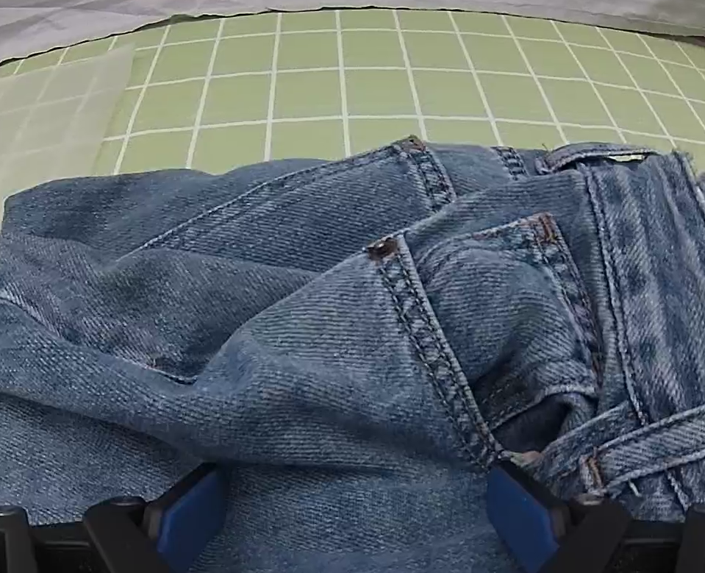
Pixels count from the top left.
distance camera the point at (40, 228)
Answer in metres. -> Somewhere near 0.183 metres.
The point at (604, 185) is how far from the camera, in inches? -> 6.2 inches, roughly.
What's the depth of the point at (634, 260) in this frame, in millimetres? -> It's 144 millimetres away.
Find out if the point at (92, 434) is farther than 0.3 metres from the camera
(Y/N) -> N
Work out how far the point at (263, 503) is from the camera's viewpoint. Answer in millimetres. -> Maybe 133 millimetres.
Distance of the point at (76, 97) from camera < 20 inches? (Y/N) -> Y
